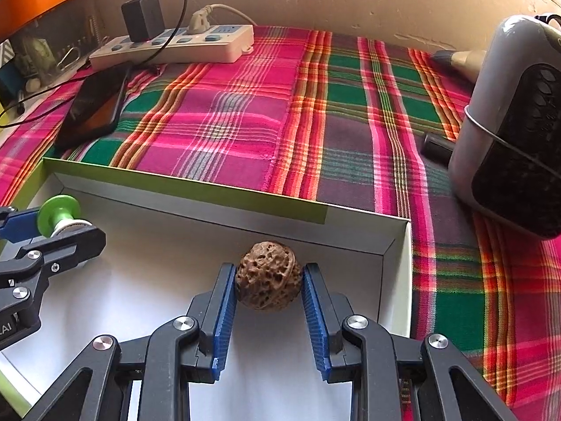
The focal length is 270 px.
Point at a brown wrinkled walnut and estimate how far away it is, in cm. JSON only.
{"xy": [267, 280], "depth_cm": 10.4}
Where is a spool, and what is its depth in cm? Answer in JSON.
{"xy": [59, 214], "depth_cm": 13.0}
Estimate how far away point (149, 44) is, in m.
0.292
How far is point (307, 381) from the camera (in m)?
0.101
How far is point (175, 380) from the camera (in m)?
0.054
